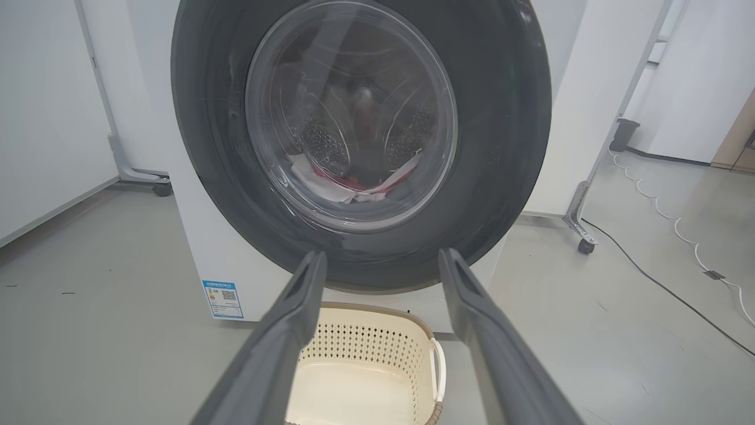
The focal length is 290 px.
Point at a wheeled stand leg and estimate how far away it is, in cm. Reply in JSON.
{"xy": [588, 242], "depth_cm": 97.4}
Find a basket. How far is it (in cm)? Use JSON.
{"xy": [368, 379], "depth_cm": 50.8}
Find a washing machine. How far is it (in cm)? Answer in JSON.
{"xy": [355, 130], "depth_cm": 45.5}
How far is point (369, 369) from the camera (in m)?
0.52
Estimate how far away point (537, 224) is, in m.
1.15
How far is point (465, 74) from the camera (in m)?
0.34
